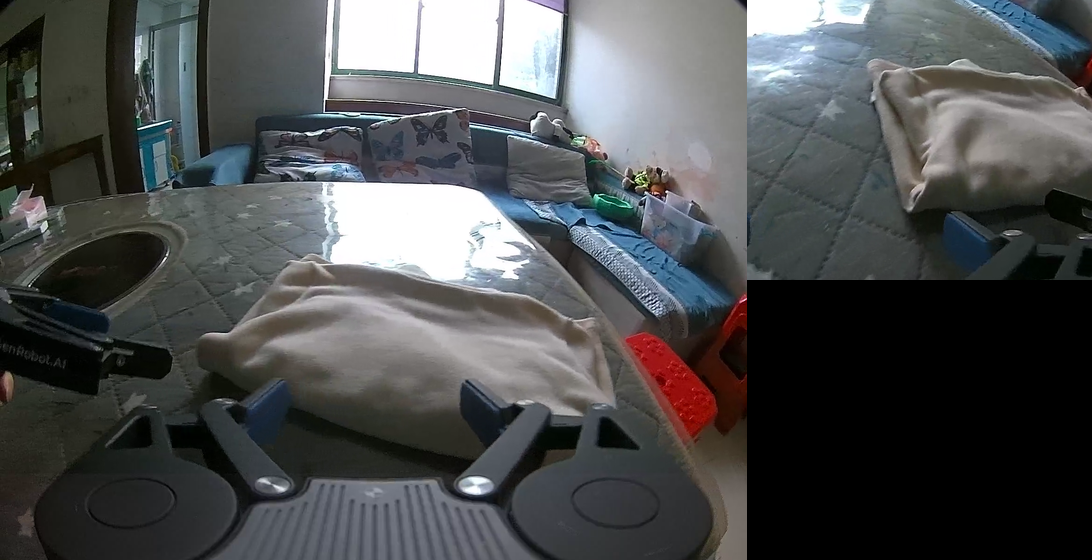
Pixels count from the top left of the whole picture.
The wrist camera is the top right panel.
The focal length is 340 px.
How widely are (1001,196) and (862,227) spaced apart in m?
0.09

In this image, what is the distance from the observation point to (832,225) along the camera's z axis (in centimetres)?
18.6

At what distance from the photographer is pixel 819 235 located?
0.18 m

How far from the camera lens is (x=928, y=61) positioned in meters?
0.36

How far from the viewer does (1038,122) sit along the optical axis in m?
0.28

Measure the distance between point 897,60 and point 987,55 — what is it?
0.14 meters

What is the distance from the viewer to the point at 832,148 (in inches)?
9.02

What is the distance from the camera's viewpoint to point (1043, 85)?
0.35m

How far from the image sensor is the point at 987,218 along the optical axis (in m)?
0.22

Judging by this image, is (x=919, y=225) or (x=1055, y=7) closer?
(x=919, y=225)

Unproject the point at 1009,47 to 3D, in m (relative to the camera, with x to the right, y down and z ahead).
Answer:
(0.135, -0.131, 0.468)

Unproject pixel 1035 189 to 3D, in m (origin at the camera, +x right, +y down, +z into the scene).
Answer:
(0.084, 0.035, 0.232)

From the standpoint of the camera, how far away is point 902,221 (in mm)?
203

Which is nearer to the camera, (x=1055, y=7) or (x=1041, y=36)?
(x=1041, y=36)

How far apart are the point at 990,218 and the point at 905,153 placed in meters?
0.07

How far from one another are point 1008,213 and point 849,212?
0.363 ft

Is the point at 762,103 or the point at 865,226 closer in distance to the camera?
the point at 865,226
